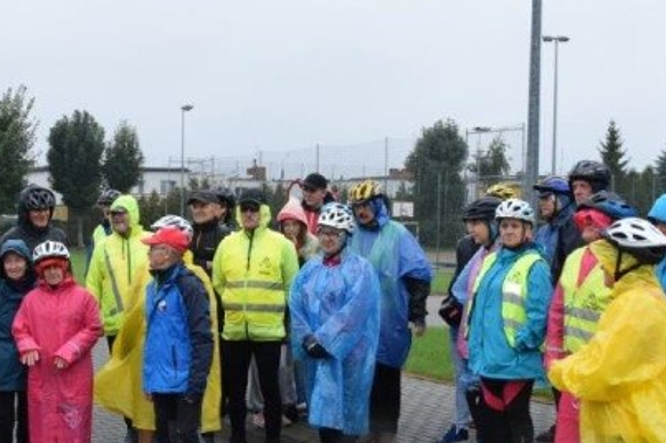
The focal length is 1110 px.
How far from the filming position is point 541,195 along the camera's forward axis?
8.04 meters

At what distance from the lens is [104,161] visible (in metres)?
52.7

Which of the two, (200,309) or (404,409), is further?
(404,409)

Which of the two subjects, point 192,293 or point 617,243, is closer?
point 617,243

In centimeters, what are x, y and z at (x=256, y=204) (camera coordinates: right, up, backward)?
(-59, 13, -862)

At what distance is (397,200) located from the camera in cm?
3579

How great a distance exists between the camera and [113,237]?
9104mm

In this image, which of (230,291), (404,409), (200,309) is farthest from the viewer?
(404,409)

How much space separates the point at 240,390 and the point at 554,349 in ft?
8.77

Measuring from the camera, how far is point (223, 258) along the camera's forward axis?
337 inches

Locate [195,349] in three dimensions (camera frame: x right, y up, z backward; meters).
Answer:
(-0.89, -0.83, -7.10)

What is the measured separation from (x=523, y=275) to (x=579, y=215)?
70cm

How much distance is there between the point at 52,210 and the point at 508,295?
12.0 ft

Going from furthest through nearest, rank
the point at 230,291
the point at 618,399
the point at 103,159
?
the point at 103,159 > the point at 230,291 > the point at 618,399

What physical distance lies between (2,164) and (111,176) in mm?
13086

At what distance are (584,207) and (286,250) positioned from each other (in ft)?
8.61

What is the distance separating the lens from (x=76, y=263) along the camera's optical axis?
1431 inches

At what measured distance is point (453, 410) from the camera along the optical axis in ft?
35.1

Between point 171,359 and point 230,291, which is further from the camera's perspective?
point 230,291

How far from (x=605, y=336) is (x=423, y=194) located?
29.9 m

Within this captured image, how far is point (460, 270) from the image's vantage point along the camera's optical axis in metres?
9.34

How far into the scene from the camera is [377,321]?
25.6 feet

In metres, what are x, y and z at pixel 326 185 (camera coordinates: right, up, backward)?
(-0.06, 0.31, -9.94)
